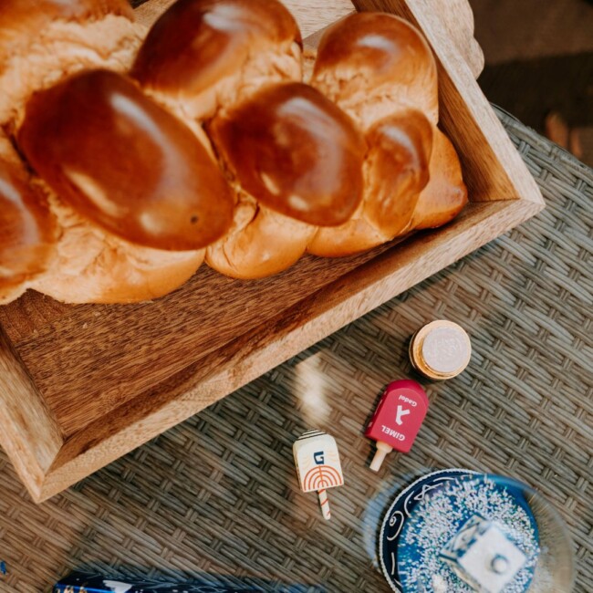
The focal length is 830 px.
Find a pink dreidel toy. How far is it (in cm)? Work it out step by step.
Position in the image: (397, 419)
Endpoints: (373, 471), (414, 381)
Size in pixels = √((414 − 373)² + (471 − 381)²) = 99 px
True size ≈ 6.1 cm
Depth = focal length × true size / size in pixels = 830 × 6.1 / 99 = 51.1 cm
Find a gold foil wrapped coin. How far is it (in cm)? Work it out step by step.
Position in the image: (440, 349)
Endpoints: (410, 358), (469, 341)
Size in pixels = √((469 − 410)² + (358 − 341)²) = 61 px
True size ≈ 3.9 cm
Depth = focal length × true size / size in pixels = 830 × 3.9 / 61 = 53.1 cm
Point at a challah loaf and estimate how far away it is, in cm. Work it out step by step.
Position in the image: (390, 128)
Endpoints: (374, 13), (401, 234)
Size in pixels = √((401 − 374)² + (234 − 13)²) = 223 px
True size ≈ 11.5 cm
Depth = focal length × true size / size in pixels = 830 × 11.5 / 223 = 42.8 cm
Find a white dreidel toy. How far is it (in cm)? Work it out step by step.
Position in the image: (317, 465)
Endpoints: (311, 431), (328, 518)
Size in pixels = √((328 − 311)² + (518 − 431)²) = 89 px
True size ≈ 5.6 cm
Depth = focal length × true size / size in pixels = 830 × 5.6 / 89 = 52.2 cm
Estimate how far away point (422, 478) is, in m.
0.525
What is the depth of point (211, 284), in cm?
48.8
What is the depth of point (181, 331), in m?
0.487
